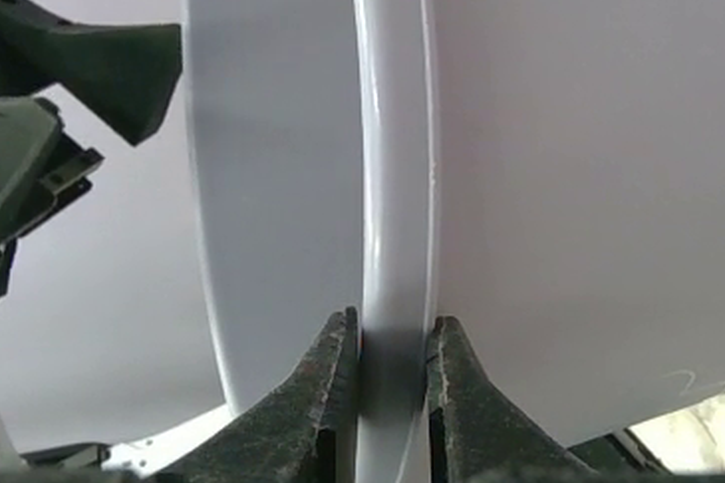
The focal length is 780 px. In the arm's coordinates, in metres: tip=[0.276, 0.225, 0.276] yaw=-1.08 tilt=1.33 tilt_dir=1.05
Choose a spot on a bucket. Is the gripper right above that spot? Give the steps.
Bucket: pixel (650, 80)
Going straight down, the gripper lands at: (527, 324)
Gap right in the image ~ 0.015 m
Gap up in the image ~ 0.049 m
Image right, in the arm's axes = (cos(yaw), sin(yaw)) = (cos(-1.08), sin(-1.08)) = (0.471, -0.882)
Image up, in the arm's axes = (-sin(yaw), cos(yaw)) = (0.882, 0.471)
Move = gap right * image right + gap up * image up = 0.015 * (0.471, -0.882) + 0.049 * (0.882, 0.471) = (0.050, 0.010) m
Goal = tip + move = (0.276, 0.225) + (0.050, 0.010) = (0.326, 0.235) m
Distance to move = sqrt(0.050**2 + 0.010**2) = 0.051 m
Lined up (within 0.02 m)? 0.051 >= 0.02, so no
